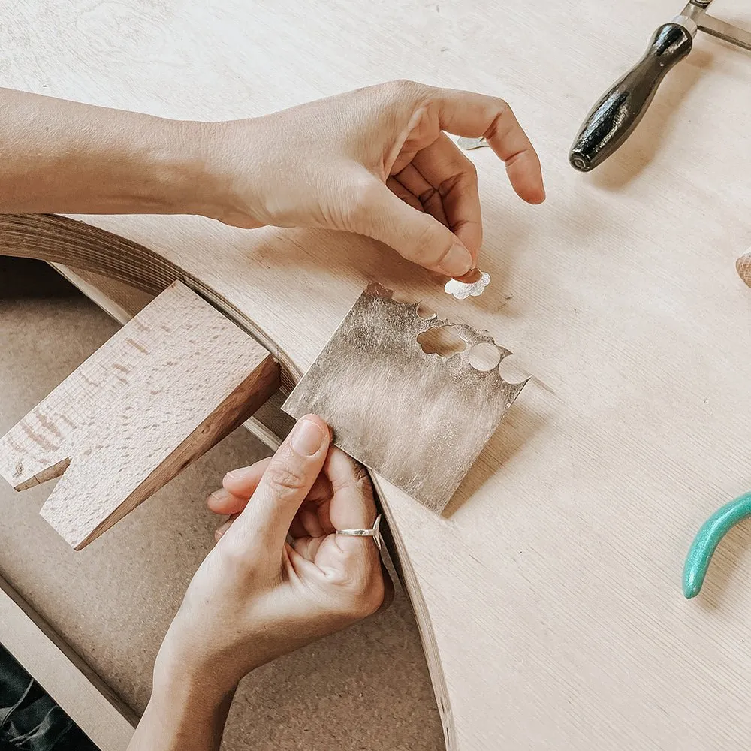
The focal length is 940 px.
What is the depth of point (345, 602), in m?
0.40
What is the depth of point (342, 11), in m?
0.47
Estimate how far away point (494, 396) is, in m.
0.39
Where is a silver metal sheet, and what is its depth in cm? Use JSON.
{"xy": [404, 396], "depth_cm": 38.6}
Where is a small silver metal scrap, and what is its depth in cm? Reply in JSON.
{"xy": [468, 285], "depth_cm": 40.9}
